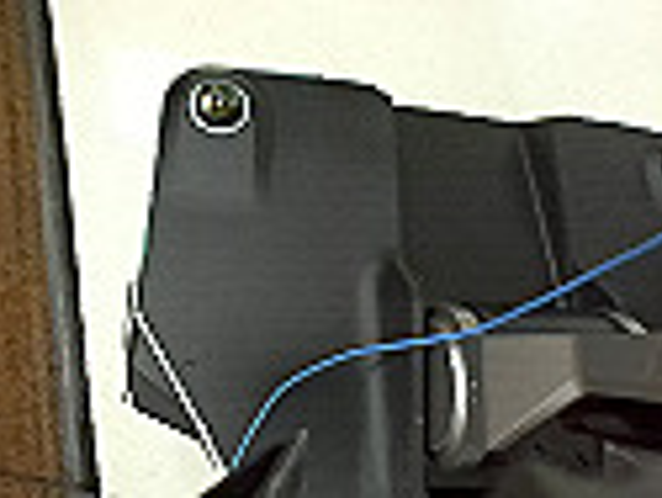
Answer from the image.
Between the surface at (484, 320) and the surface at (601, 140), how much farther out is the latter?
=> ~0.176 meters
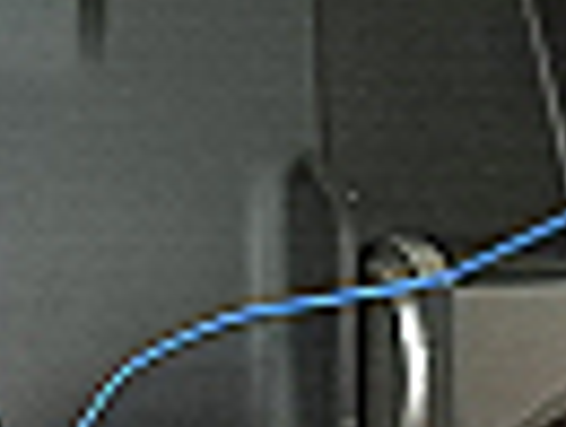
Between the surface at (413, 422) and the surface at (4, 21), how much farther out is the latter?
=> ~0.070 meters
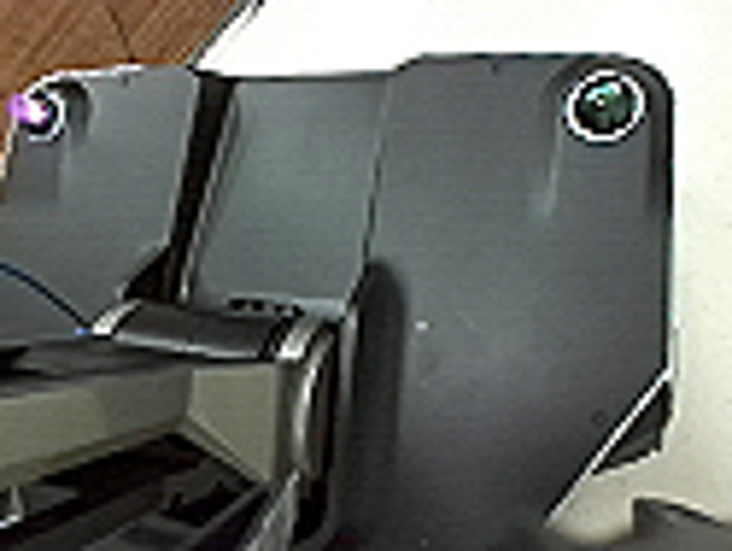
Between the surface at (430, 507) and the surface at (49, 219), how much farther out is the latter?
=> ~0.161 meters
